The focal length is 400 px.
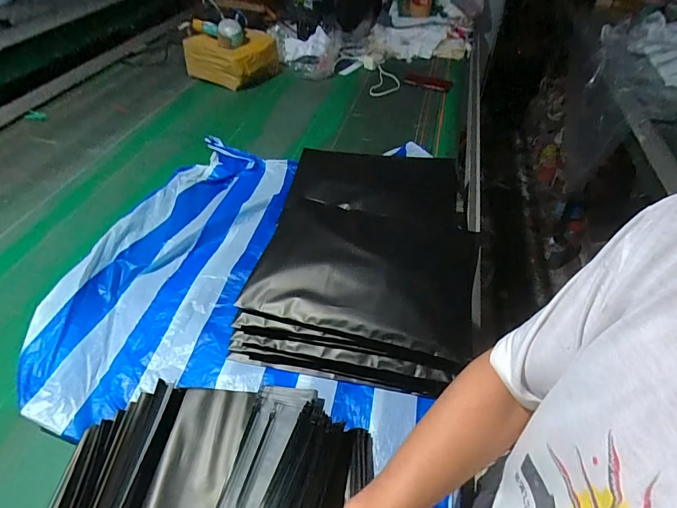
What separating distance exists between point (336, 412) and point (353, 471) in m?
0.091

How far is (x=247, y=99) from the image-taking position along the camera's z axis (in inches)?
50.29

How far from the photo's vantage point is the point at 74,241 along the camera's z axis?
83.4cm

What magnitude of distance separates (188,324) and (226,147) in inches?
18.87

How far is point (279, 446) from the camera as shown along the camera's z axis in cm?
51.6

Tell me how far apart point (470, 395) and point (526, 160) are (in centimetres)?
247.9

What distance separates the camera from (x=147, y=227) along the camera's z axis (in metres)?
0.804

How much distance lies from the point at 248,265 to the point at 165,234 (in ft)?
0.581

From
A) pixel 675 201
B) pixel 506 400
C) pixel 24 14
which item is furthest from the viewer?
pixel 24 14

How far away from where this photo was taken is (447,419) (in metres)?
0.391

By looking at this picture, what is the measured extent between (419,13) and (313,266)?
1.287 metres

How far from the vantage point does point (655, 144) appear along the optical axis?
1119mm

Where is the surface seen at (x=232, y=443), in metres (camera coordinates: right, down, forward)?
(-0.142, 0.256, 0.556)

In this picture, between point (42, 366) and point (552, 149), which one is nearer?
point (42, 366)

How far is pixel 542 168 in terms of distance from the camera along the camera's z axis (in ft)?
7.981

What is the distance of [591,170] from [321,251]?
122.4 cm

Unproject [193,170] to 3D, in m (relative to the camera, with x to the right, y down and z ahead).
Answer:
(-0.314, -0.181, 0.907)

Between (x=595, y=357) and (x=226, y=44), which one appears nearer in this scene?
(x=595, y=357)

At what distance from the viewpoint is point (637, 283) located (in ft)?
0.822

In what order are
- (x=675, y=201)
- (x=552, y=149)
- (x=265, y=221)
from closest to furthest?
(x=675, y=201)
(x=265, y=221)
(x=552, y=149)

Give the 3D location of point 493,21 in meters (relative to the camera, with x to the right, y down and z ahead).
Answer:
(0.771, -1.151, 1.924)

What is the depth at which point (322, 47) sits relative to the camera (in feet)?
4.293

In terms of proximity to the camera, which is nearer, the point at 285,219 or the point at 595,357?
the point at 595,357
